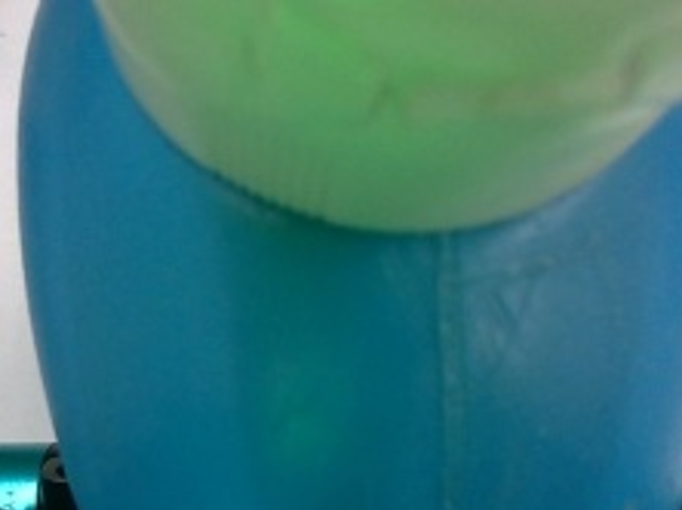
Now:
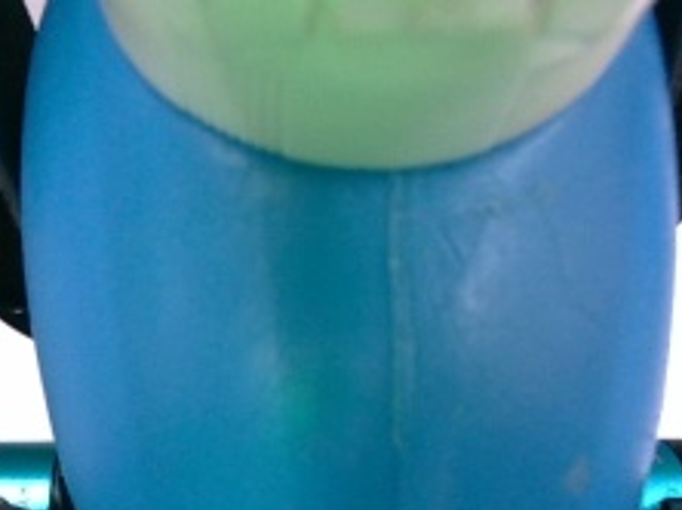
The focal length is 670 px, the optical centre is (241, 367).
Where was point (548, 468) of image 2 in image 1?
moved
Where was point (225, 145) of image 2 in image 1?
moved
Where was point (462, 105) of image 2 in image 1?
moved
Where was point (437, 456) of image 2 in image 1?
moved
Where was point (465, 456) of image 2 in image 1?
moved
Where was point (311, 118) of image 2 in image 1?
moved
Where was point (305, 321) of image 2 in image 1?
moved
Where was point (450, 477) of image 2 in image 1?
moved
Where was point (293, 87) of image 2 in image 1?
moved
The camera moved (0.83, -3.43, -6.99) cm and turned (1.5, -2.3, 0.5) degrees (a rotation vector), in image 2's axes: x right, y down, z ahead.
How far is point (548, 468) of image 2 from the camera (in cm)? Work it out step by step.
Same point in image 1: it moved, so can't triangulate
Depth ≈ 5.2 cm
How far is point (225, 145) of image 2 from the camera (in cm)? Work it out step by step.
Same point in image 1: it moved, so can't triangulate
Depth ≈ 4.4 cm
